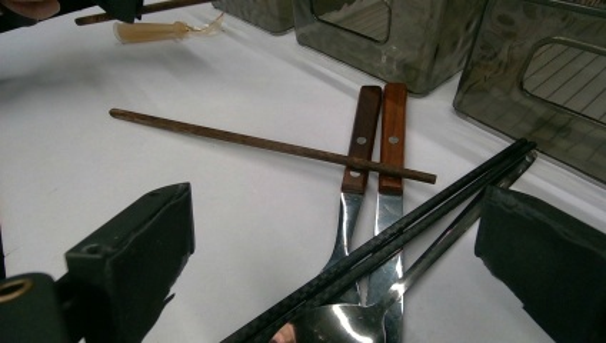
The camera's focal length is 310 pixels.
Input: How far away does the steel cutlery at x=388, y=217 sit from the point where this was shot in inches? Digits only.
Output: 6.3
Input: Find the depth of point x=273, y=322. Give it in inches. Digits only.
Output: 5.0
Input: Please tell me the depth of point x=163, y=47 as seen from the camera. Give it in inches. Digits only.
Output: 13.3
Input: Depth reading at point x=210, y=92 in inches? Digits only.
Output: 10.4
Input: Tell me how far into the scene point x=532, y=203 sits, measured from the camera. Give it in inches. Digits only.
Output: 2.8
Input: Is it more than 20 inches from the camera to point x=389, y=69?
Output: no
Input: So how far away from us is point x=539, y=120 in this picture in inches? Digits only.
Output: 6.6
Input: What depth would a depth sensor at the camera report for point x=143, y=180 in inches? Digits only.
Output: 7.9
